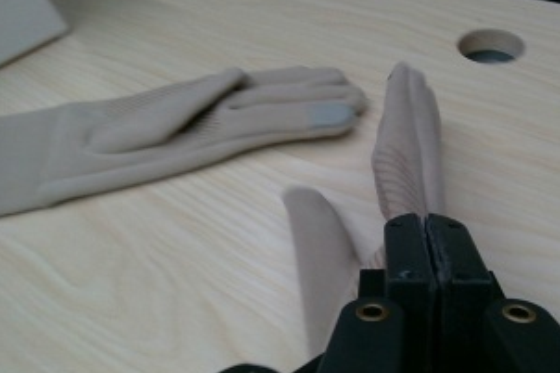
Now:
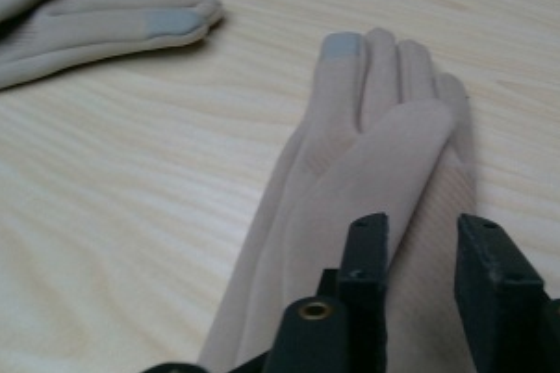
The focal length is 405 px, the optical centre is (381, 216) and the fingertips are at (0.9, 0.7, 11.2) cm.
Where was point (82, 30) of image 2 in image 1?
[256, 122]
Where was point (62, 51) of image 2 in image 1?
[239, 139]
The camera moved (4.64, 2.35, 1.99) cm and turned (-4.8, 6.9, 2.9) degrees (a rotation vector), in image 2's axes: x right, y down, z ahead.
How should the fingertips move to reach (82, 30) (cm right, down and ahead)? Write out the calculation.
Match in image 1: (256, 122)
Lens distortion: small
With the camera's turn undone = (256, 122) rotated by (4.8, -6.9, -2.9) degrees = (191, 88)
Disparity in x = 191 - 82 = 109 px
Pixels from centre = 191 - 381 = -190 px
Depth = (focal length * move right - pixels from centre * move ahead) / disparity = (405 * 4.64 - (-190) * 1.99) / 109 = (1879.2 - (-378.1)) / 109 = 2257.3 / 109 = 20.7 cm
Right of the camera ≈ -15.5 cm
Down from the camera ≈ -9.6 cm
Offset = (right, down, depth) - fingertips = (-15.5, -9.6, 20.7) - (0.9, 0.7, 11.2) = (-16.4, -10.3, 9.5) cm
Would closing now pinch that exact spot? no
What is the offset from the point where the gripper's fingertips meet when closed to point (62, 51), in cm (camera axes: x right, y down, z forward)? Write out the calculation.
Match in image 1: (239, 139)
Lens distortion: small
With the camera's turn undone = (239, 139) rotated by (4.8, -6.9, -2.9) degrees = (173, 107)
Disparity in x = 173 - 62 = 111 px
Pixels from centre = 173 - 381 = -208 px
Depth = (focal length * move right - pixels from centre * move ahead) / disparity = (405 * 4.64 - (-208) * 1.99) / 111 = (1879.2 - (-413.92)) / 111 = 2293.12 / 111 = 20.7 cm
Right of the camera ≈ -16.5 cm
Down from the camera ≈ -8.5 cm
Offset = (right, down, depth) - fingertips = (-16.5, -8.5, 20.7) - (0.9, 0.7, 11.2) = (-17.4, -9.2, 9.5) cm
Would closing now pinch that exact spot? no
